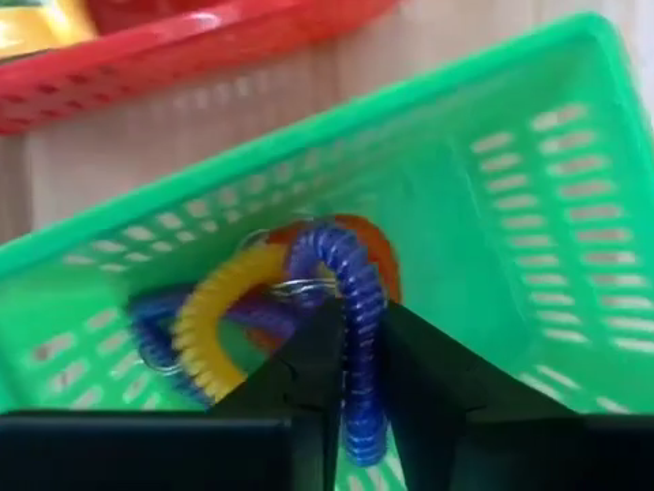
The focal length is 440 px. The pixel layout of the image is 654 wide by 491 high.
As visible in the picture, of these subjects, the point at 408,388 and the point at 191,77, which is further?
the point at 191,77

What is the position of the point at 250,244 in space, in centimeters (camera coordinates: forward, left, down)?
(13.7, 2.4, 0.0)

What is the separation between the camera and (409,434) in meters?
0.08

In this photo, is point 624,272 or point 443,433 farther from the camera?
point 624,272

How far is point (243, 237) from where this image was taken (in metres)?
0.14

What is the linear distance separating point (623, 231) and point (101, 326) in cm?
14.1

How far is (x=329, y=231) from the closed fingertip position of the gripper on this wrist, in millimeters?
25

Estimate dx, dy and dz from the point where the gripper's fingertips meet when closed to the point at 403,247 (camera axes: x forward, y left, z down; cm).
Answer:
(4.3, -1.9, -1.9)

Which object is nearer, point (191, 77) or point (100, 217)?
point (100, 217)

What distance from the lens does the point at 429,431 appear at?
7.0 cm

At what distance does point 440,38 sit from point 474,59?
67 mm

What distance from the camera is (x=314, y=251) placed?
0.343 ft

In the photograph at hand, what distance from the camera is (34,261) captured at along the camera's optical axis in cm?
7.9

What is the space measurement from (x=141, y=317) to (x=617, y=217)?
0.440 feet

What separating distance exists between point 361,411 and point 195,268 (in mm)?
69

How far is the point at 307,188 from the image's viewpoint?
0.13 m

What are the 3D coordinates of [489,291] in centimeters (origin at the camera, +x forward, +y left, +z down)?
(16.1, -5.9, 1.7)

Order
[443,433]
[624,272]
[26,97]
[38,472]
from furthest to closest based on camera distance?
[624,272]
[26,97]
[443,433]
[38,472]

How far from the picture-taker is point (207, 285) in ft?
0.38

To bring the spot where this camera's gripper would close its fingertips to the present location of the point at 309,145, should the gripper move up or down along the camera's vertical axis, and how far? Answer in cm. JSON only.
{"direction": "up", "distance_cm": 4.0}

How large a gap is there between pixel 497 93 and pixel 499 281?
71mm

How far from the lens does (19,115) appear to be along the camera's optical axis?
10.2 cm

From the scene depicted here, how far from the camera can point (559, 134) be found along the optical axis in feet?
0.40

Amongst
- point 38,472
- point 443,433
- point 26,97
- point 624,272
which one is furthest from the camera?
point 624,272

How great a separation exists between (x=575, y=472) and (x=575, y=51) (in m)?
0.10

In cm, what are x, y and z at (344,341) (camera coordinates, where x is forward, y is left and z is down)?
(9.0, -0.3, 2.0)

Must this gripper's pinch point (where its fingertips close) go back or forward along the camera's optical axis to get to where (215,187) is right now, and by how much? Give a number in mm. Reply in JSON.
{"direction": "back", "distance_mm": 22}
